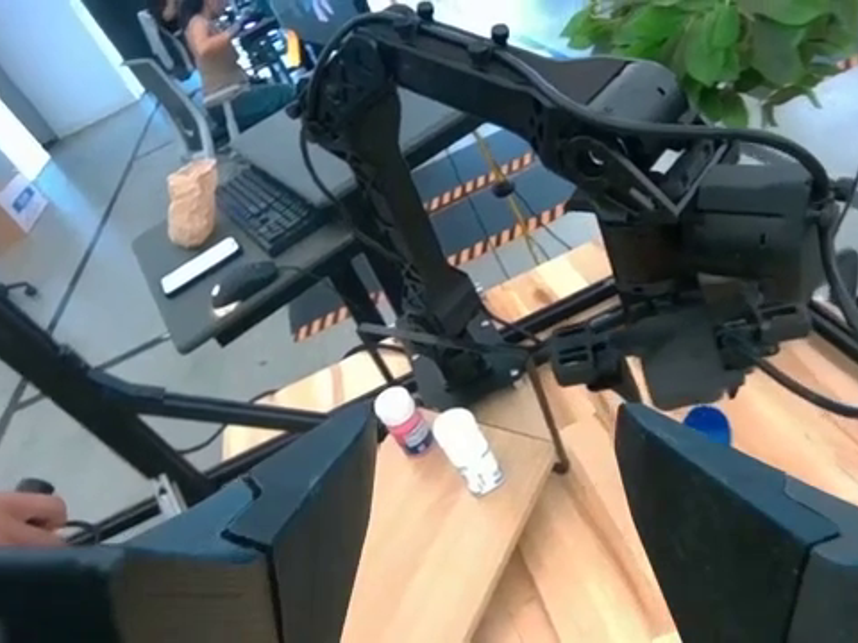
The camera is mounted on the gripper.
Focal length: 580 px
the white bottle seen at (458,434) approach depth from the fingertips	36.4 centimetres
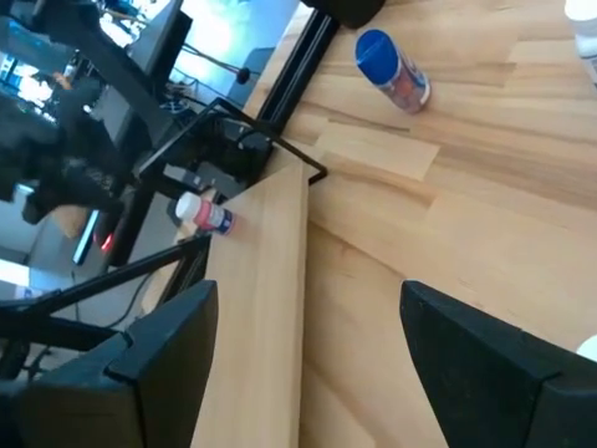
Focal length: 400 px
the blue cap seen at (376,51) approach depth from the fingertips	34.6 centimetres
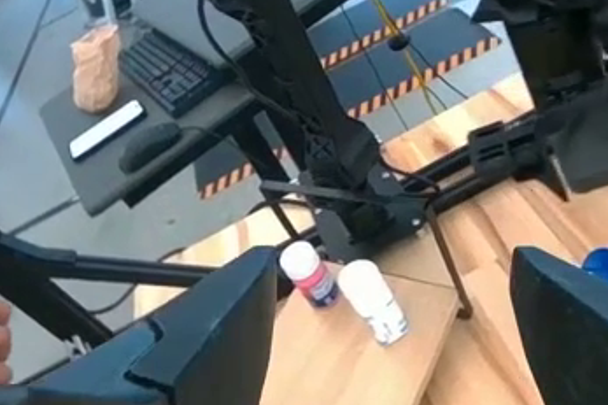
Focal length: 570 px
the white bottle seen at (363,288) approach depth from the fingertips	36.3 centimetres
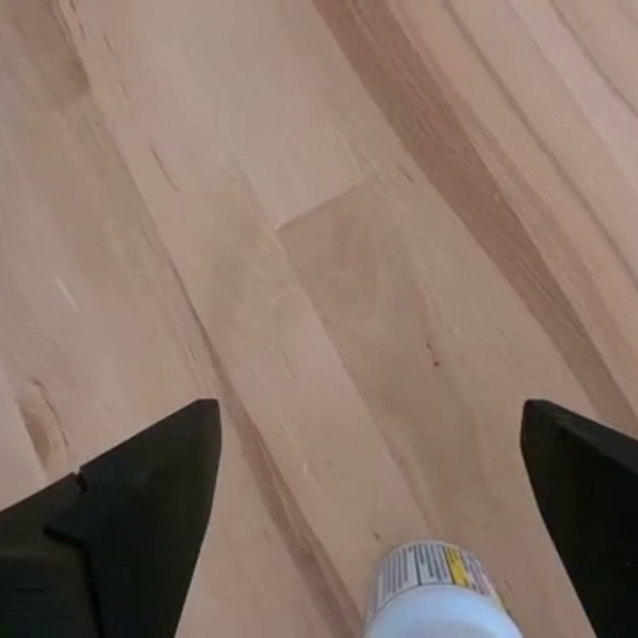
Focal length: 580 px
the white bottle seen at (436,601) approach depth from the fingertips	2.9 centimetres
